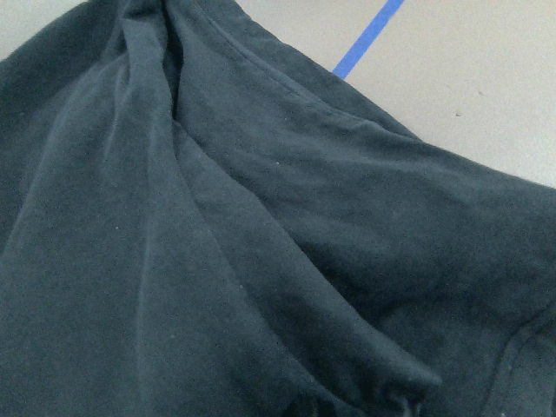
### How far away from the viewer does the point at (246, 118) sit?
Depth: 220 mm.

### dist the point at (59, 287) to the point at (443, 211)?
Best guess: 154 mm.

### Checking: how far is the point at (170, 77) from my camera right now?
226 mm or so.

### Tell me how far into the scene the point at (59, 287) sits, measured from the camera.
Close to 162 mm.

### From this vantage point, how far off is the point at (443, 211)?
The depth is 151 mm.

### Between the point at (147, 33) and the point at (208, 187), which is further from where the shot was taken?
I'd go with the point at (147, 33).

### the depth at the point at (9, 263)?
Roughly 166 mm.

